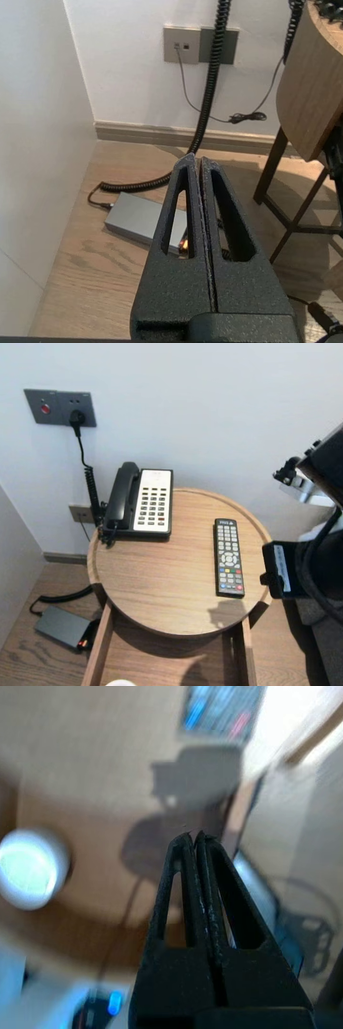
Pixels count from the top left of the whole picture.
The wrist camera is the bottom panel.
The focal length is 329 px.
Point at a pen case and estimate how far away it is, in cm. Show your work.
Position in the image: (222, 701)
Endpoints: (187, 693), (258, 709)
Size in pixels = √((258 − 187)² + (709 − 693)²) = 73 px
Actual size ≈ 5.0 cm
Depth = focal length × actual size / size in pixels = 329 × 5.0 / 73 = 22.5 cm
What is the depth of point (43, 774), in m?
0.27
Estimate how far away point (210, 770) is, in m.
0.24
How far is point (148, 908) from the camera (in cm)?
40.8
